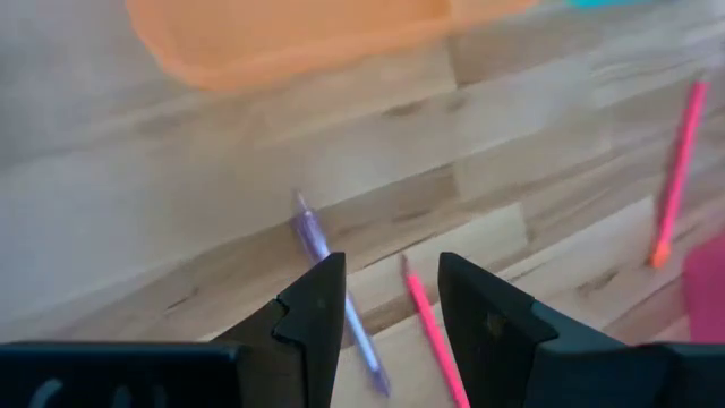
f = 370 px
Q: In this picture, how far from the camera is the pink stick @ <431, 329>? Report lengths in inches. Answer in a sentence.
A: The estimated depth of the pink stick @ <431, 329> from the camera is 9.8 inches.
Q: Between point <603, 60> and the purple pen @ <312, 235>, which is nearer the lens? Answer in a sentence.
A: The nearer to the camera, of the purple pen @ <312, 235> and point <603, 60>, is the purple pen @ <312, 235>.
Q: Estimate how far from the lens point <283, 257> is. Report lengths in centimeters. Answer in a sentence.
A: The z-distance from the camera to point <283, 257> is 21.2 centimeters.
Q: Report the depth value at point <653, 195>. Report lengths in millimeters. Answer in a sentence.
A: Point <653, 195> lies at roughly 326 millimeters from the camera.
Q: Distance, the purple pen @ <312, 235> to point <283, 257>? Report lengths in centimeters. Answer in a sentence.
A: The purple pen @ <312, 235> and point <283, 257> are 2.1 centimeters apart.
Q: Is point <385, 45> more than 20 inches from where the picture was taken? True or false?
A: false
